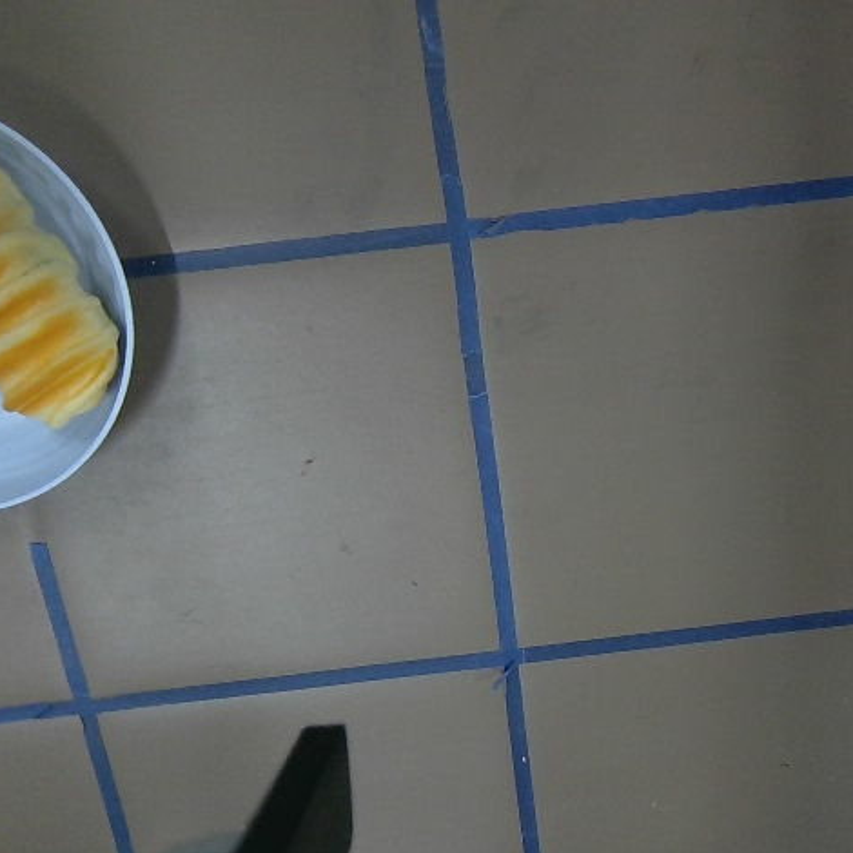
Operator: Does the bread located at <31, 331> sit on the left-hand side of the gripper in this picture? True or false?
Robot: True.
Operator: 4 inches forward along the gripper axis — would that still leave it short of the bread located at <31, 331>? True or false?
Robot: True.
